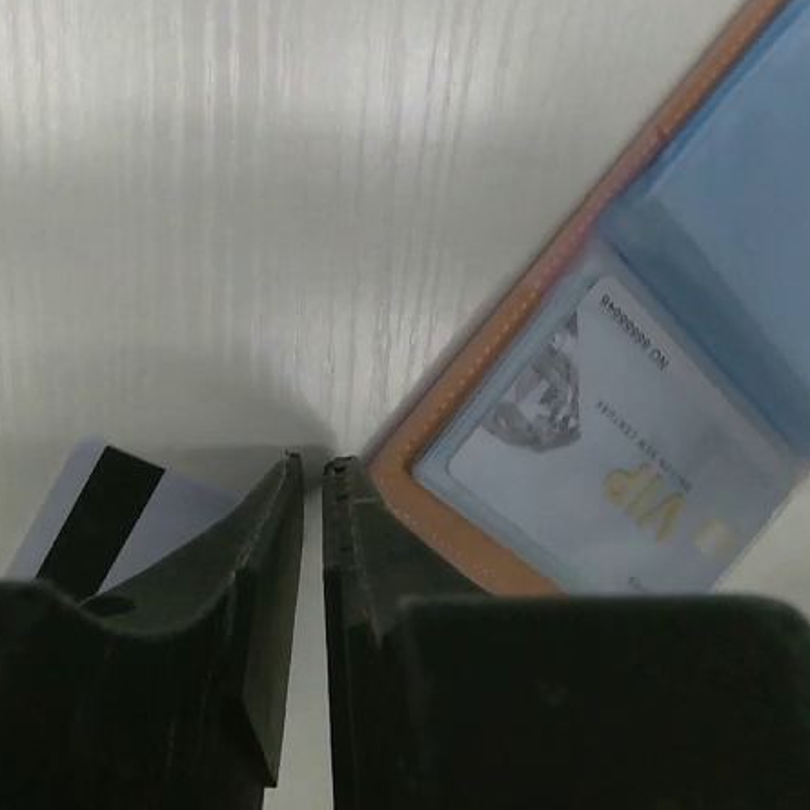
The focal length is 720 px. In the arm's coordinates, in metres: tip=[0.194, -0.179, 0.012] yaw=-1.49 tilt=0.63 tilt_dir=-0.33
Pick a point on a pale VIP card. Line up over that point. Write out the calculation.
Pale VIP card: pixel (617, 468)
Spot straight below the gripper: (308, 467)
Offset right in the picture ≈ 0.071 m
Offset up in the picture ≈ -0.006 m
Picture right, in the arm's axes = (cos(yaw), sin(yaw)) = (cos(-1.49), sin(-1.49)) = (0.081, -0.997)
Picture up, in the arm's axes = (-sin(yaw), cos(yaw)) = (0.997, 0.081)
Move = offset right * picture right + offset up * picture up = 0.071 * (0.081, -0.997) + (-0.006) * (0.997, 0.081) = (0.000, -0.071) m
New position = tip + move = (0.194, -0.179) + (0.000, -0.071) = (0.194, -0.250) m
Length of the move = sqrt(0.000^2 + (-0.071)^2) = 0.071 m
Already lined up (within 0.02 m)? 0.071 >= 0.02, so no
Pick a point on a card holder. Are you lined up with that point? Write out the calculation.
Card holder: pixel (763, 199)
Spot straight below the gripper: (308, 467)
Offset right in the picture ≈ 0.100 m
Offset up in the picture ≈ 0.053 m
Picture right, in the arm's axes = (cos(yaw), sin(yaw)) = (cos(-1.49), sin(-1.49)) = (0.081, -0.997)
Picture up, in the arm's axes = (-sin(yaw), cos(yaw)) = (0.997, 0.081)
Move = offset right * picture right + offset up * picture up = 0.100 * (0.081, -0.997) + 0.053 * (0.997, 0.081) = (0.061, -0.095) m
New position = tip + move = (0.194, -0.179) + (0.061, -0.095) = (0.255, -0.274) m
Length of the move = sqrt(0.061^2 + (-0.095)^2) = 0.113 m
Lined up (within 0.02 m)? 0.113 >= 0.02, so no
